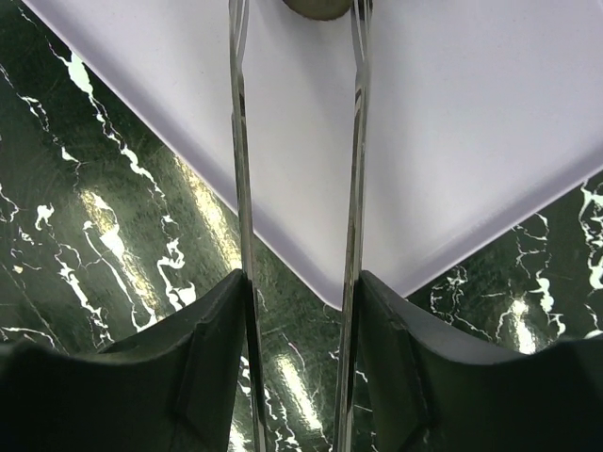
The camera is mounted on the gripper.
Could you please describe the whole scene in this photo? A gripper with two clear, narrow fingers on black mounts reaches over a pale lavender tray. The tray rests on a dark green, marble-patterned surface with white veins and shiny reflections. A dark, rounded object is partly visible at the top, near the finger tips.
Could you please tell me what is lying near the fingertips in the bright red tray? The tray is actually pale lavender rather than bright red, and a dark, rounded object is near the fingertips.
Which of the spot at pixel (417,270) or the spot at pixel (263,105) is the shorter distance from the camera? spot at pixel (263,105)
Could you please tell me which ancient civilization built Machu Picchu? The Inca civilization
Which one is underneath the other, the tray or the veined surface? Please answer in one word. Surface
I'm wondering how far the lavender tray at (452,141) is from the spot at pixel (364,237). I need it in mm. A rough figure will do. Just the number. 77
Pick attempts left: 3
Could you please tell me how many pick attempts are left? There are 3 pick attempts left.
